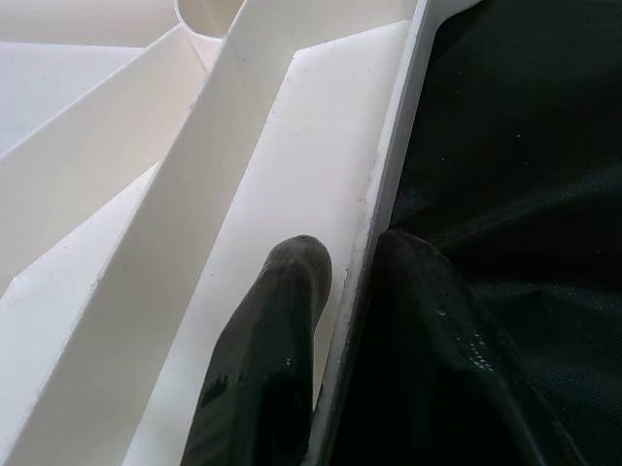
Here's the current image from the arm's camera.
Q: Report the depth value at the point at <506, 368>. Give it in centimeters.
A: 5.7
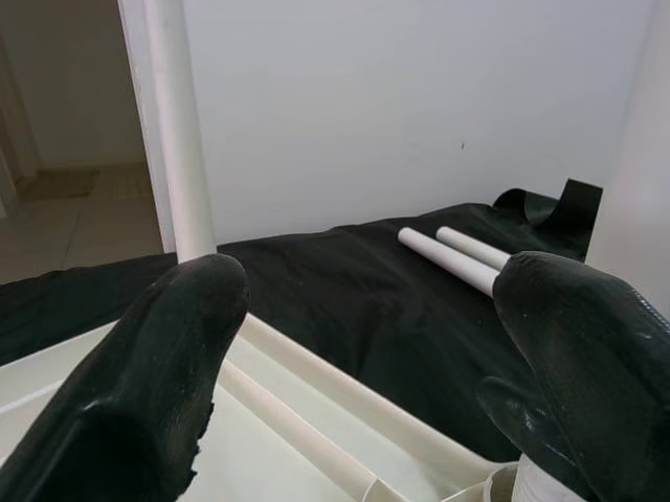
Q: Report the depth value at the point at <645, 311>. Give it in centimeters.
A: 6.6
